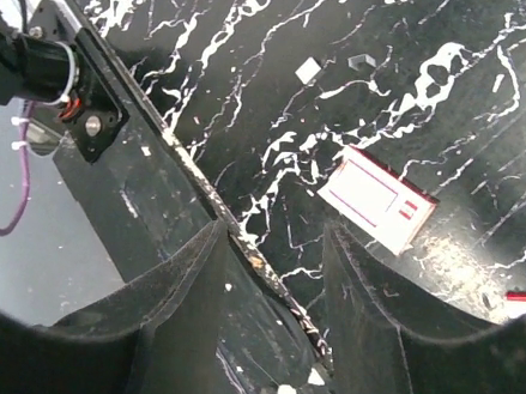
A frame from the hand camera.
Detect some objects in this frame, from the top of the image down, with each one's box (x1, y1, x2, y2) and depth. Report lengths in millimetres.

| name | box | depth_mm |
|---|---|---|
| small white cube | [296, 57, 322, 85] | 337 |
| white and red box | [319, 147, 437, 255] | 296 |

